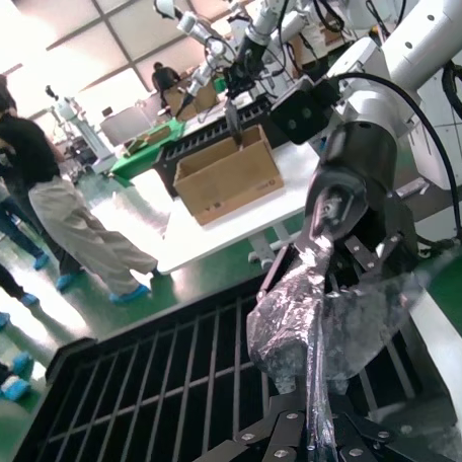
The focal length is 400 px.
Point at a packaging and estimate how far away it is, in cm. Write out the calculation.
Location: (221, 177)
Edges: (181, 197), (271, 154)
Span in the image = √((271 - 181)² + (197 - 154)²) = 100 px
Actual span ≈ 30.5 cm
Depth = focal length · actual span / span in the image = 400 · 30.5 / 100 = 122.0 cm
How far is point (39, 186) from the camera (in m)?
2.352
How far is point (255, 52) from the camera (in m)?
1.123
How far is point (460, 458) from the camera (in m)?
0.389
